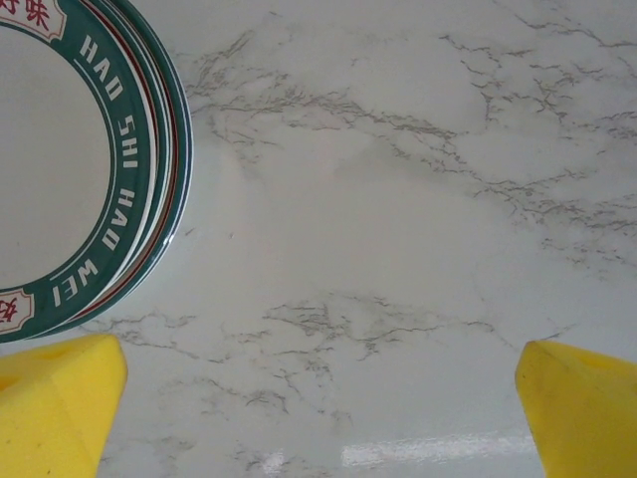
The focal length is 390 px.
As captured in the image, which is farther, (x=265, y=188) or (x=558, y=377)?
(x=265, y=188)

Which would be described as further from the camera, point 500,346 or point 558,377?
point 500,346

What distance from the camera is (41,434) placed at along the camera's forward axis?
0.227 ft

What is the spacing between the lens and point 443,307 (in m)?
0.223

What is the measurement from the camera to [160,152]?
0.610ft

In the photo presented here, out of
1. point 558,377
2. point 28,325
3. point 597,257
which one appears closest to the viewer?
point 558,377

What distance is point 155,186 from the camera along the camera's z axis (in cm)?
18.7

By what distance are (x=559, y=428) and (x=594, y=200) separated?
181 mm

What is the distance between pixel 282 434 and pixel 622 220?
0.760ft

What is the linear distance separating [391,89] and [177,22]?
12.6cm

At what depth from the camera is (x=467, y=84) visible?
213mm

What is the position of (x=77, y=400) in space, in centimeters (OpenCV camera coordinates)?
(-4.9, 3.3, 7.9)

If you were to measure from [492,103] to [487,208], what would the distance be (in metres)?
0.058

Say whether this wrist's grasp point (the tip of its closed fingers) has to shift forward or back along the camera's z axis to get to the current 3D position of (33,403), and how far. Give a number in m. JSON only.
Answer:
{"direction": "back", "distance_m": 0.028}

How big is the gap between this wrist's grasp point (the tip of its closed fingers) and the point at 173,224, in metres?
0.129

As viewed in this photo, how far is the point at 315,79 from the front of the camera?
216 mm

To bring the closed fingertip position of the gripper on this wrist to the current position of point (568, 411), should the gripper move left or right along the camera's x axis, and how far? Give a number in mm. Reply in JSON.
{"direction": "right", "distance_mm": 50}

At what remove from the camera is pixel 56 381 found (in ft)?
0.238

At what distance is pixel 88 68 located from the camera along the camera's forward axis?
0.613 ft

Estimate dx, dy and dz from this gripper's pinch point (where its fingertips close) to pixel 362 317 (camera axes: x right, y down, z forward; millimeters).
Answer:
(25, 17, 131)

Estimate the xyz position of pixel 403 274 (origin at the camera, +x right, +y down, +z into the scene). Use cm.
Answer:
(4.9, 2.1, 22.3)

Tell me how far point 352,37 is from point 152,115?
115 millimetres

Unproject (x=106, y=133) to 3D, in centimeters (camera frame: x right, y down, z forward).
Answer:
(-10.7, -5.3, 19.8)

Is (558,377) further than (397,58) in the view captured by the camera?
No

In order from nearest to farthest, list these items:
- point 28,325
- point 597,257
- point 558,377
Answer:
point 558,377, point 28,325, point 597,257

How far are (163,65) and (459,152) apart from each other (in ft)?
0.527

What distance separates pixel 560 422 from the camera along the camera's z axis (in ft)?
0.261
